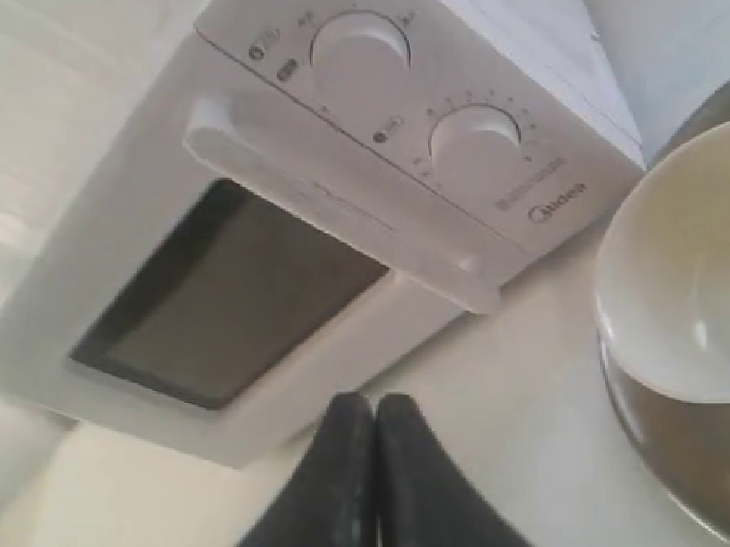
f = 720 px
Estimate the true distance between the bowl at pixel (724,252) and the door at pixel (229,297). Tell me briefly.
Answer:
roughly 29.8 centimeters
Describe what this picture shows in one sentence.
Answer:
A white Midea microwave with two round dials and a long handle sits on a pale surface, with a pale bowl-like dish on a darker round item at the right and dark gripper fingers at the bottom.
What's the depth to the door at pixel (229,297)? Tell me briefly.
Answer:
I'd say 48.8 centimeters.
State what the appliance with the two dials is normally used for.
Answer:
It is used for heating or cooking food.
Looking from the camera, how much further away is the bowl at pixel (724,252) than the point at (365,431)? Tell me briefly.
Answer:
24.9 centimeters behind.
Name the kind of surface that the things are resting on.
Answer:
A plain, pale, off-white surface
